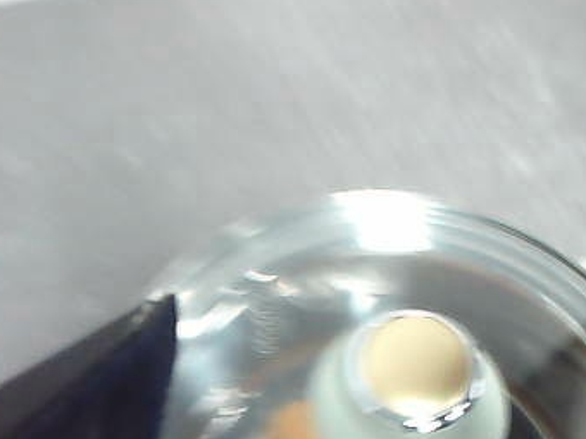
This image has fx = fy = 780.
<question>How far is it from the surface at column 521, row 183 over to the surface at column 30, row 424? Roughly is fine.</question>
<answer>approx. 20 inches</answer>
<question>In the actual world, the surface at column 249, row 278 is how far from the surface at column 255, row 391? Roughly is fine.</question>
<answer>approx. 3 inches</answer>
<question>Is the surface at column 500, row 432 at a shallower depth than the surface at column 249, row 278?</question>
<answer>yes</answer>
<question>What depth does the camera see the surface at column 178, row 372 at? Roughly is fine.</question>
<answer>approx. 14 inches</answer>
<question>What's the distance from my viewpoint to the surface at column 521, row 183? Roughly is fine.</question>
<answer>approx. 22 inches</answer>
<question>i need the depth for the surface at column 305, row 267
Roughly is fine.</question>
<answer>approx. 15 inches</answer>
